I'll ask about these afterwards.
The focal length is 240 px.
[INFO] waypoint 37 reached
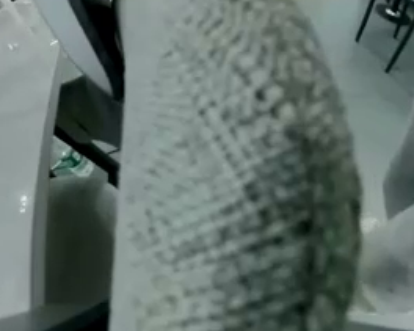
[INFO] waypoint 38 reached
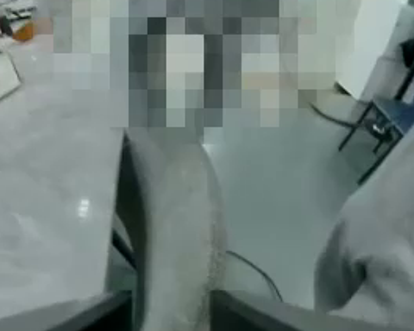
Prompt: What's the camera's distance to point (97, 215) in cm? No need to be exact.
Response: 19 cm

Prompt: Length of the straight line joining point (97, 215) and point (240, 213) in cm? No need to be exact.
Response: 95 cm

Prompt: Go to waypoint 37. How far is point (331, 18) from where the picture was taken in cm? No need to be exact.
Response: 141 cm

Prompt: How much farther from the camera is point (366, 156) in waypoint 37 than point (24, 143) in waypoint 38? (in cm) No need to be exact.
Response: 65 cm

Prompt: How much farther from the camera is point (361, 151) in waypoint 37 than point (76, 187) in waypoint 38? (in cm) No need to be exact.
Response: 69 cm

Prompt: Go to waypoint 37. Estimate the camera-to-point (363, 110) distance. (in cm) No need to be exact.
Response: 100 cm

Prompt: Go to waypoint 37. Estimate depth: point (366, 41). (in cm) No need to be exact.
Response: 125 cm

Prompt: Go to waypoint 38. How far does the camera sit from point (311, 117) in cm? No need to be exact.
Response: 180 cm

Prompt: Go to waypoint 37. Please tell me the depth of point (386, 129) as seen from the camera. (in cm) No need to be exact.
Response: 94 cm

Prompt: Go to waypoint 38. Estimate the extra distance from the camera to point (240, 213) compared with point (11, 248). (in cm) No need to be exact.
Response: 94 cm

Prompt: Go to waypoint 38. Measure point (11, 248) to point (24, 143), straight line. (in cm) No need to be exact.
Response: 15 cm

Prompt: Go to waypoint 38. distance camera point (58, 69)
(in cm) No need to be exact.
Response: 39 cm

